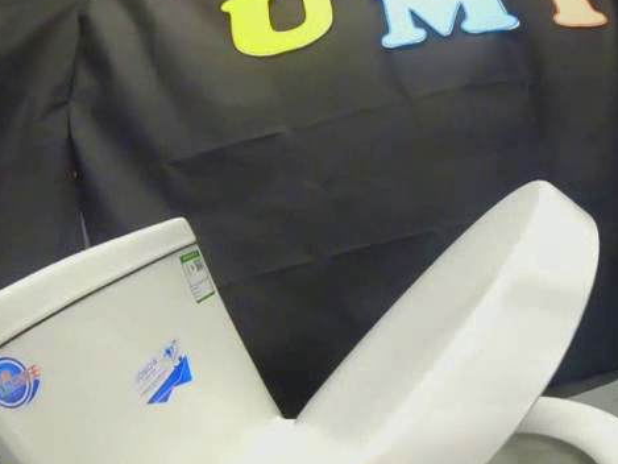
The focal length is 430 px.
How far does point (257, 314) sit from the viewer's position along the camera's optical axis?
106.5 cm

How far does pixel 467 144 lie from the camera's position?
0.950m

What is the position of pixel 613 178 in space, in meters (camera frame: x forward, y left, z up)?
(0.877, -0.720, 0.198)

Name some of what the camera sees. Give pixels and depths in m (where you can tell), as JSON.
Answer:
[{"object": "toilet lid", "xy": [434, 371]}, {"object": "tank", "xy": [104, 397], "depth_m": 0.320}]

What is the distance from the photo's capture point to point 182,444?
36.5 centimetres

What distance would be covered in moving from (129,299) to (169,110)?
860 millimetres

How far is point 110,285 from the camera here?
0.375 m

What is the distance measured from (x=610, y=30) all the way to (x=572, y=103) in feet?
1.010

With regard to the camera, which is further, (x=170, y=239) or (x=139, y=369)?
(x=170, y=239)

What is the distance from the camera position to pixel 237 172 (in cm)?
105.9

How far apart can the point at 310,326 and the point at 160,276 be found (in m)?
0.662

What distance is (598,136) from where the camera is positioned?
2.870 feet

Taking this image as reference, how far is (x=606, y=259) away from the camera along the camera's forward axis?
89.1 cm

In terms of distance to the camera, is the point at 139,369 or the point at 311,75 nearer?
the point at 139,369

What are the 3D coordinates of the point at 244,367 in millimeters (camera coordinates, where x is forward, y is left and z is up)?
(499, 85, -179)

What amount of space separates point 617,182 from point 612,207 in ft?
0.258

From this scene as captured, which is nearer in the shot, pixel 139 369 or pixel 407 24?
pixel 139 369

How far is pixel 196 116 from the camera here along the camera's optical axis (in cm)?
107.9
